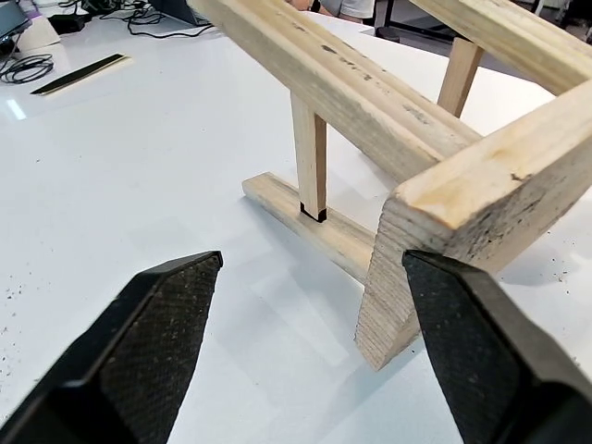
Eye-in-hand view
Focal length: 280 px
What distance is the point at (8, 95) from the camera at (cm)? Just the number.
50.7
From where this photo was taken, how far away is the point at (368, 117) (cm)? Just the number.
13.5
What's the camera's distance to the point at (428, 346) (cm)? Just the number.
8.0
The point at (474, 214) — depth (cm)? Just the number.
8.2
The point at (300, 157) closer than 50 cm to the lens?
Yes.
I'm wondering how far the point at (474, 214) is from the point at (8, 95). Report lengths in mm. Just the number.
778
